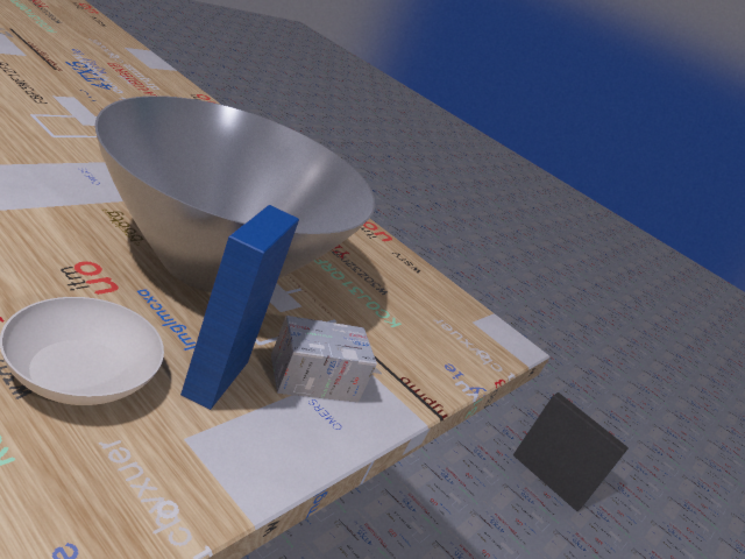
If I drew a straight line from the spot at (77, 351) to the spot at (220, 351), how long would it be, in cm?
about 11 centimeters

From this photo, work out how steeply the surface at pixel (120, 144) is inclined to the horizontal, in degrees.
about 60 deg

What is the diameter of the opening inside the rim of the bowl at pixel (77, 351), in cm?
about 10 centimeters

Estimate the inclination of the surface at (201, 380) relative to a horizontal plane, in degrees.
about 90 deg

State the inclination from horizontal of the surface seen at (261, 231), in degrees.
about 0 deg

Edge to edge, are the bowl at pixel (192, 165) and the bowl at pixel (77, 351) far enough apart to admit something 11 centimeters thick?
no

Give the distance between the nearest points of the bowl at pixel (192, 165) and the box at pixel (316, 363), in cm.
about 4 centimeters

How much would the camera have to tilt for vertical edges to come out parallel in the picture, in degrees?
about 28 deg

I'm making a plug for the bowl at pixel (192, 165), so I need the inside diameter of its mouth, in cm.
about 24 centimeters

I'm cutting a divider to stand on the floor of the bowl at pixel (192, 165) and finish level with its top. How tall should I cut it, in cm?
about 11 centimeters

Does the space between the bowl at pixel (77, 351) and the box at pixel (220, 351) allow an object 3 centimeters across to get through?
no

